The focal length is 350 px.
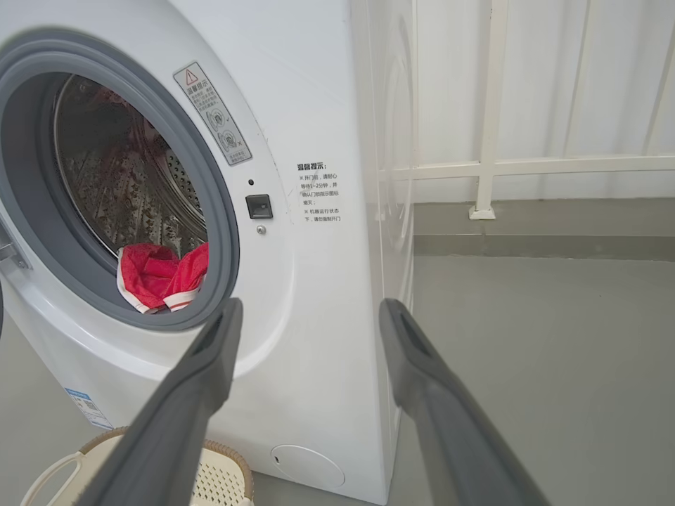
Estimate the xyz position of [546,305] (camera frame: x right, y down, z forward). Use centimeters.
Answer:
(46.8, 11.8, 81.7)

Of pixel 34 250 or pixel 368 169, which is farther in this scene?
pixel 34 250

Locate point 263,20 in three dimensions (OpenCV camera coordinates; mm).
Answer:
(-45, -144, 204)

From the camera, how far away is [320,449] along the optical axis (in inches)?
16.47

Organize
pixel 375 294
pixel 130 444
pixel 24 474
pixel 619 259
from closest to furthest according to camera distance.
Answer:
1. pixel 130 444
2. pixel 375 294
3. pixel 24 474
4. pixel 619 259

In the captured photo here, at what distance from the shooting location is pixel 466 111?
92.7 cm

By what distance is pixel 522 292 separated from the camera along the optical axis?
0.865 metres

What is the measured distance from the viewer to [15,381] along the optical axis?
71.9cm

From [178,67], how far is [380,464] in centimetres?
45.0

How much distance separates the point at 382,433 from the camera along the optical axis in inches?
14.98

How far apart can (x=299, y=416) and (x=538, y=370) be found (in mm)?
493

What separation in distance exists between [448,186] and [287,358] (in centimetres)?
86.8

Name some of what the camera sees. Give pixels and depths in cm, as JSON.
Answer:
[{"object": "white railing", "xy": [553, 169], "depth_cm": 94.6}]

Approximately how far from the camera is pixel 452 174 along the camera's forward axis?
1.002m

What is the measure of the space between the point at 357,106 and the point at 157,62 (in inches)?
6.40

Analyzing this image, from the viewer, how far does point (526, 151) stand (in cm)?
95.2

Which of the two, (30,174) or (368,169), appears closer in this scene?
(368,169)

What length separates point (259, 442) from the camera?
449 mm
